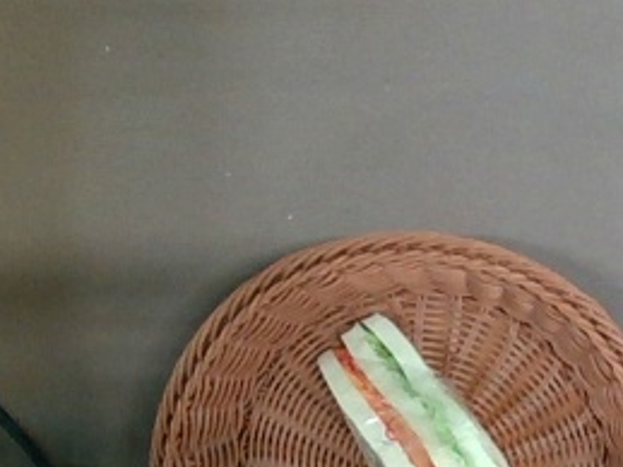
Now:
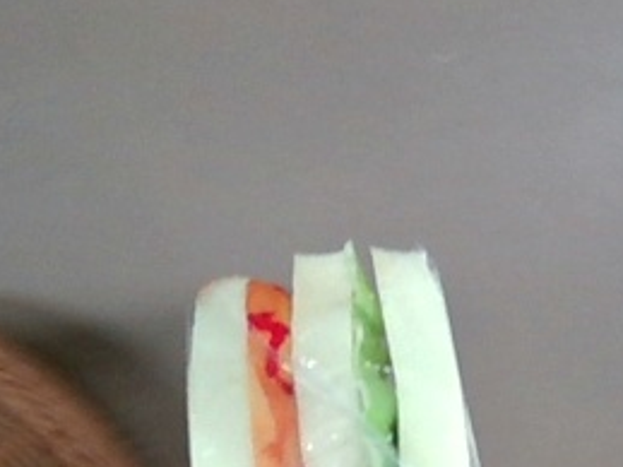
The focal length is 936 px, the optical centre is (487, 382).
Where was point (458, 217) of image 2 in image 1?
out of view
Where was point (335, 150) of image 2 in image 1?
out of view
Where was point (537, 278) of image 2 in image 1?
out of view
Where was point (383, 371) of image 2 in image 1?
out of view
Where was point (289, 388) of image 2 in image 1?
out of view
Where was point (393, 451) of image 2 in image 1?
out of view
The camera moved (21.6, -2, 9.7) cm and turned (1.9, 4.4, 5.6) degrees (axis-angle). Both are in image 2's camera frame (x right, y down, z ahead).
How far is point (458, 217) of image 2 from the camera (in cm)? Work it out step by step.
Match in image 1: out of view, so can't triangulate
Depth ≈ 45.0 cm
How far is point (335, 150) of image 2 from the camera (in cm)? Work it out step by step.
Match in image 1: out of view, so can't triangulate
Depth ≈ 44.1 cm
